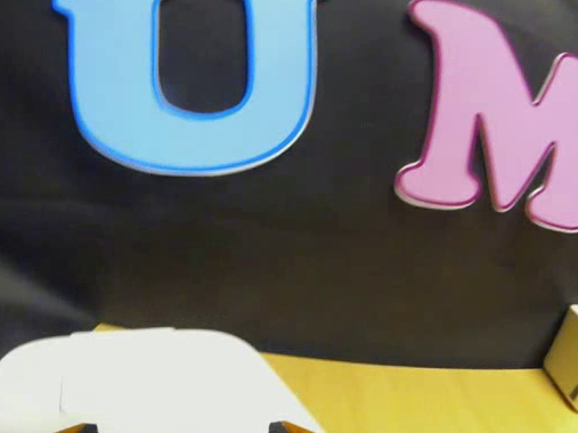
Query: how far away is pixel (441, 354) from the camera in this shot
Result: About 58.3 cm
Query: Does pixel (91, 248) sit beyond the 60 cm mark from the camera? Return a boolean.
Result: False
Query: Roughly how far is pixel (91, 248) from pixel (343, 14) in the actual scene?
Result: About 50.0 cm
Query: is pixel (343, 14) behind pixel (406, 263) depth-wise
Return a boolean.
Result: False
